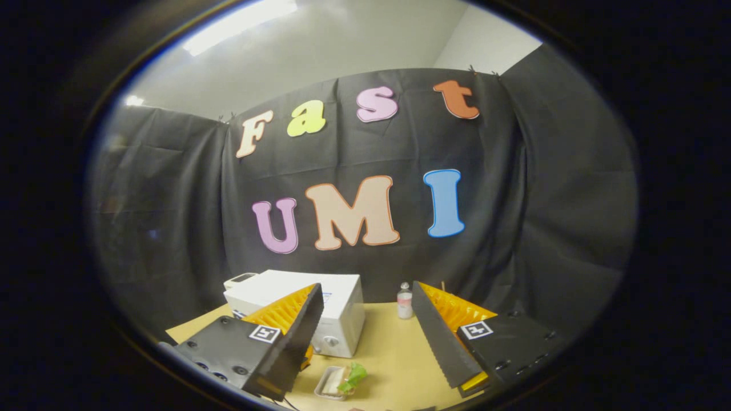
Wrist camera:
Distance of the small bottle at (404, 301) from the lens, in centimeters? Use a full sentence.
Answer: Along the camera's viewing axis, the small bottle at (404, 301) is 56.8 centimeters out.
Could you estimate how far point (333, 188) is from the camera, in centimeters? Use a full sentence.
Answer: The range from the camera to point (333, 188) is 73.6 centimeters.
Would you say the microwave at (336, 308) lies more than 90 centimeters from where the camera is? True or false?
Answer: false
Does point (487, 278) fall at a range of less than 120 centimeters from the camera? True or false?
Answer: true
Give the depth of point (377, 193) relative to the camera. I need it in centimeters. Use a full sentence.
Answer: Seen from the camera, point (377, 193) lies at a depth of 70.7 centimeters.
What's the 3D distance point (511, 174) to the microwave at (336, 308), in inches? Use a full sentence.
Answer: The estimated distance from the microwave at (336, 308) to point (511, 174) is 34.4 inches.
